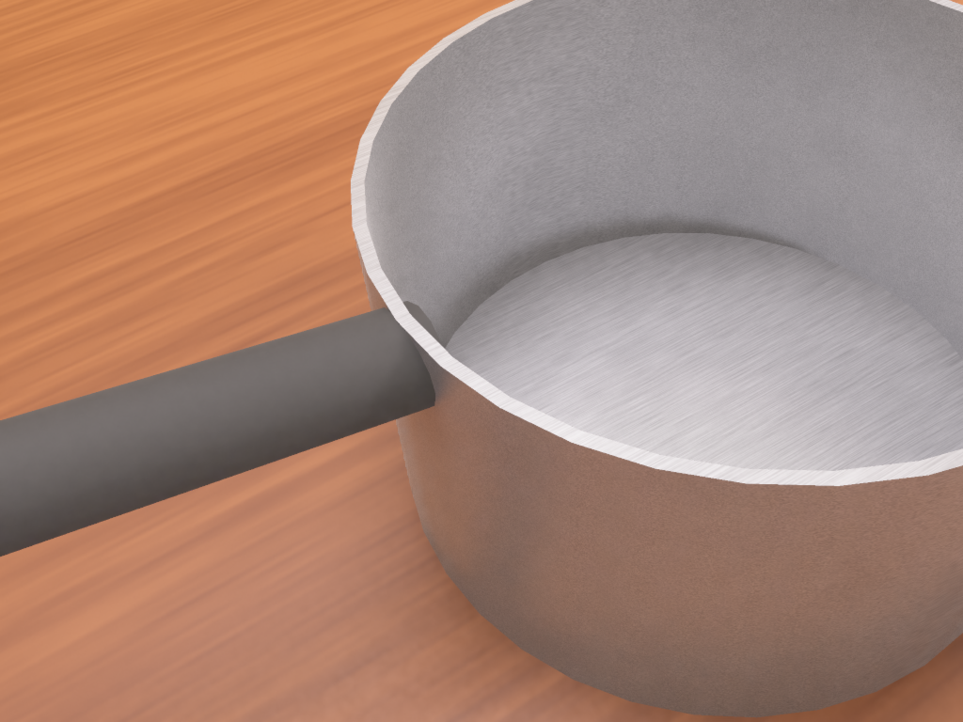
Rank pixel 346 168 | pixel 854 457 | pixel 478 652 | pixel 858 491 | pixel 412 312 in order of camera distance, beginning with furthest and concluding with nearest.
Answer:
pixel 346 168 > pixel 854 457 > pixel 478 652 > pixel 412 312 > pixel 858 491

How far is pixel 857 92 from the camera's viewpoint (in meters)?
0.300

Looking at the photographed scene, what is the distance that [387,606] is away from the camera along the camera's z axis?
0.274 m

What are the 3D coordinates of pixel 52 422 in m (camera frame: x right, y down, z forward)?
(-0.071, 0.010, 0.180)

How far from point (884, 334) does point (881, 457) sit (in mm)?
46

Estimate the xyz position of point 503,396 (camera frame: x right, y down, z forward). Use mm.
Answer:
(4, 6, 194)

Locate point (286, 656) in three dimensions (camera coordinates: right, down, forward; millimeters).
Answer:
(-48, 72, 266)

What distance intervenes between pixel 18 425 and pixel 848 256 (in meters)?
0.249

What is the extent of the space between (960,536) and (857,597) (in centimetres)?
2.2

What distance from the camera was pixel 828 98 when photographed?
306 mm

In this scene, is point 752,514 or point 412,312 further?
point 412,312

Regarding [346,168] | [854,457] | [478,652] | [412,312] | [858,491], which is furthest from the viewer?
[346,168]

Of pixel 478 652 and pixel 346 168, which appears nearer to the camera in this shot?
pixel 478 652

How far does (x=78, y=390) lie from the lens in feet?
1.076

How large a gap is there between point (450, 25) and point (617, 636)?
29.9 centimetres

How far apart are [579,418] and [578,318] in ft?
0.128

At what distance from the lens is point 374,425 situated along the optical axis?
208 millimetres

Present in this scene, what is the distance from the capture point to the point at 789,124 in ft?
1.040

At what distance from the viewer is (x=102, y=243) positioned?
373mm

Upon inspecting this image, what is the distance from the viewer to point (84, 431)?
0.590 ft

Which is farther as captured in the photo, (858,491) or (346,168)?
(346,168)

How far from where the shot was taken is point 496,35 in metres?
0.282

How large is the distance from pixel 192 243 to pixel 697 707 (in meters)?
0.225
